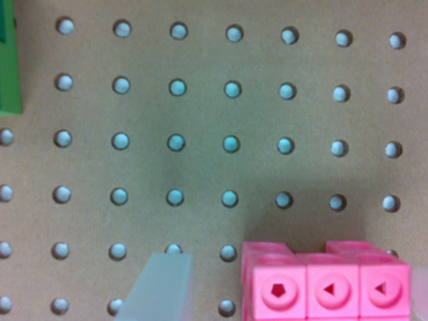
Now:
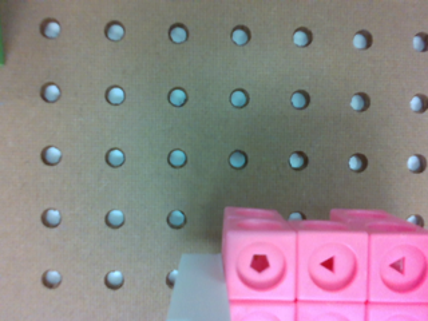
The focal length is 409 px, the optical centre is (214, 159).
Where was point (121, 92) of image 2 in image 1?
[125, 138]
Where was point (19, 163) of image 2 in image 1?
[32, 202]
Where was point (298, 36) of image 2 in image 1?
[284, 89]
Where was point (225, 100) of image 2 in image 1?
[218, 146]
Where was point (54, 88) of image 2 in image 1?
[65, 135]
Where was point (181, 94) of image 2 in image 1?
[179, 139]
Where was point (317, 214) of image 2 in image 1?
[301, 249]
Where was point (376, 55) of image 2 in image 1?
[354, 107]
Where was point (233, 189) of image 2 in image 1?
[225, 225]
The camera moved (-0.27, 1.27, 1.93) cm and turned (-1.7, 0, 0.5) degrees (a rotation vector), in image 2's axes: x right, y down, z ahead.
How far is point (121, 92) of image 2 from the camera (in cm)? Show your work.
In image 1: (125, 138)
Lens distortion: small
Corrected for the turn = (125, 138) rotated by (1.7, 0, -0.5) degrees = (125, 127)
Parallax in y = 127 - 92 = 35 px
Pixels from centre = 127 - 159 = -32 px
Depth = (focal length × move down - pixels from centre × move ahead) / parallax = (409 × 1.27 - (-32) × 1.93) / 35 = (519.43 - (-61.76)) / 35 = 581.19 / 35 = 16.6 cm
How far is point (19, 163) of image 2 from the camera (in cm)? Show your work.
In image 1: (32, 202)
Lens distortion: small
Corrected for the turn = (32, 202) rotated by (1.7, 0, -0.5) degrees = (33, 191)
Parallax in y = 191 - 163 = 28 px
Pixels from centre = 191 - 159 = 32 px
Depth = (focal length × move down - pixels from centre × move ahead) / parallax = (409 × 1.27 - 32 × 1.93) / 28 = (519.43 - 61.76) / 28 = 457.67 / 28 = 16.3 cm
